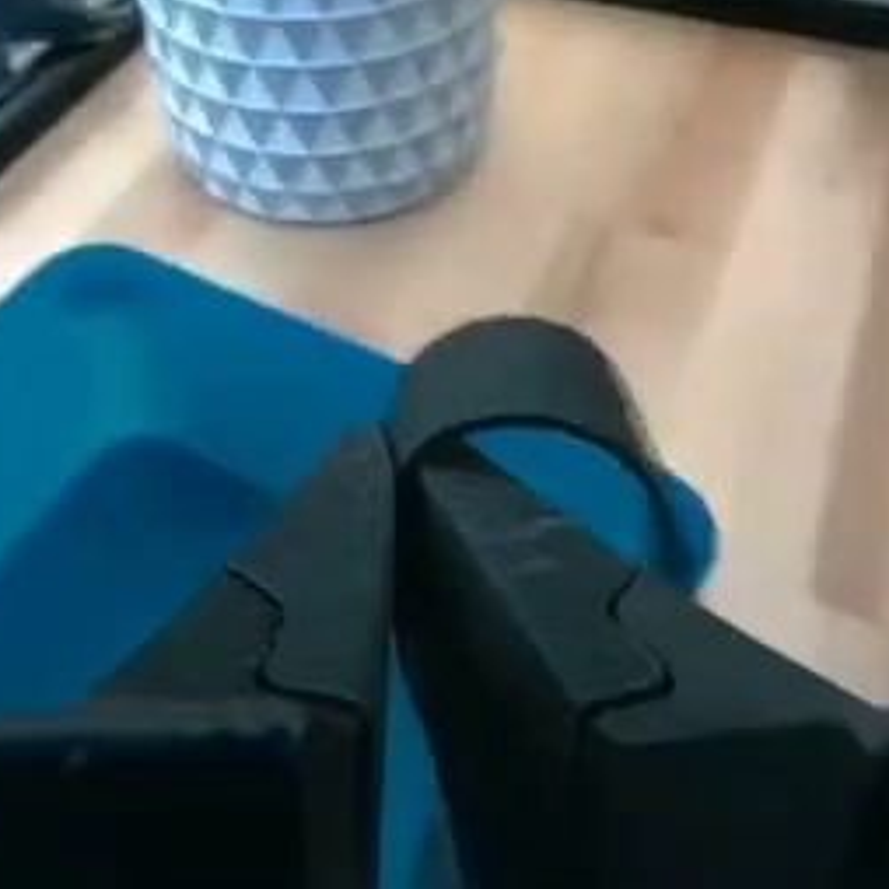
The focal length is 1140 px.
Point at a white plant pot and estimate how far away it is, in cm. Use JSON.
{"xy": [320, 1], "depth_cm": 35.1}
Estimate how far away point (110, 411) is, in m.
0.344
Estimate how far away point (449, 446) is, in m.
0.098
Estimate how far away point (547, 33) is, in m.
0.502
